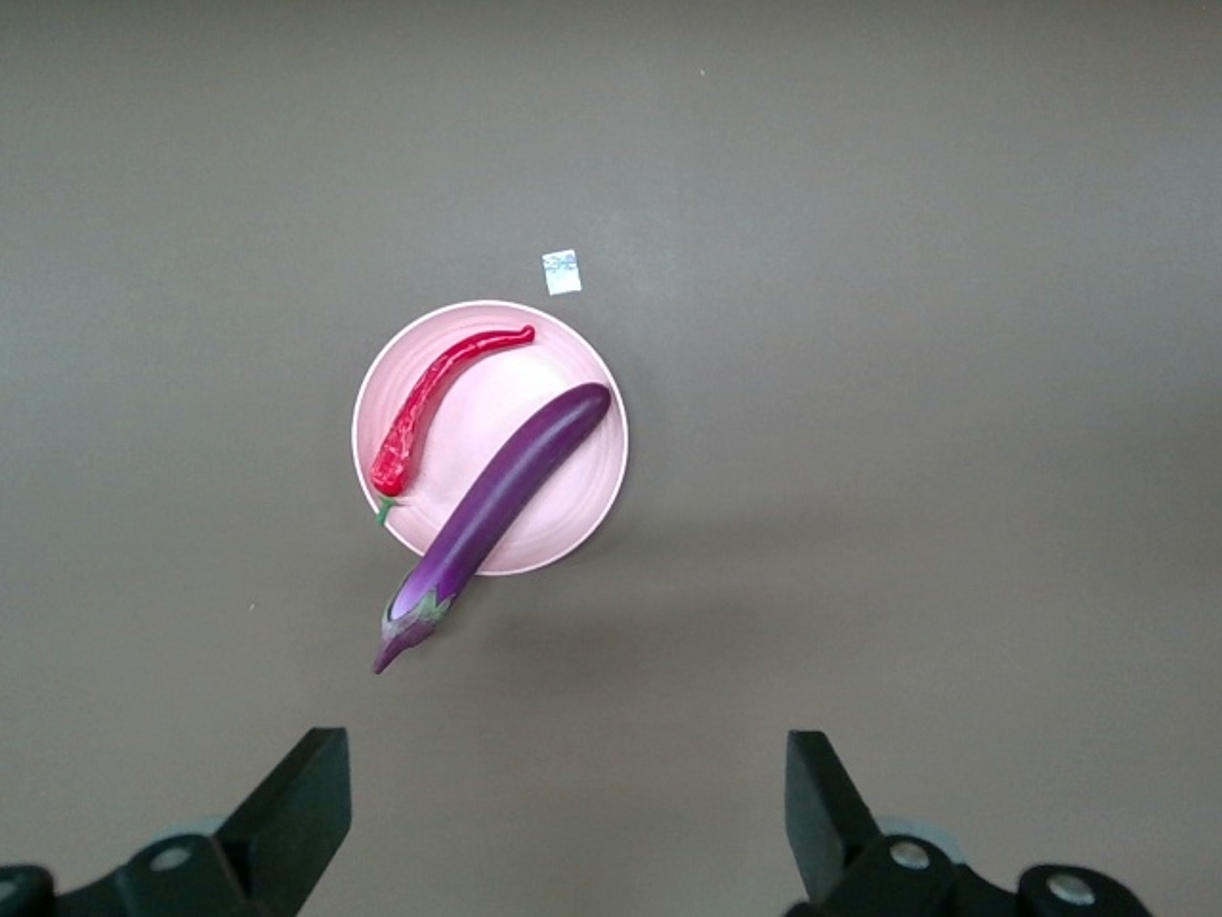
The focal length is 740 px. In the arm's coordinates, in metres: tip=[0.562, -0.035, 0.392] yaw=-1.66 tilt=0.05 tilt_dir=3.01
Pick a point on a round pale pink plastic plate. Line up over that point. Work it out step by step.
Round pale pink plastic plate: pixel (573, 526)
Where the gripper would land: (604, 479)
Error right in the image ≈ -0.023 m
Error up in the image ≈ -0.034 m
Image right, in the arm's axes = (cos(yaw), sin(yaw)) = (cos(-1.66), sin(-1.66)) = (-0.089, -0.996)
Image up, in the arm's axes = (-sin(yaw), cos(yaw)) = (0.996, -0.089)
Move = error right × image right + error up × image up = -0.023 × (-0.089, -0.996) + (-0.034) × (0.996, -0.089) = (-0.032, 0.026) m
Target = tip + move = (0.562, -0.035) + (-0.032, 0.026) = (0.530, -0.009) m
Length of the move = √((-0.032)² + 0.026²) = 0.041 m
Lined up before moving (within 0.02 m)? 0.041 ≥ 0.02, so no
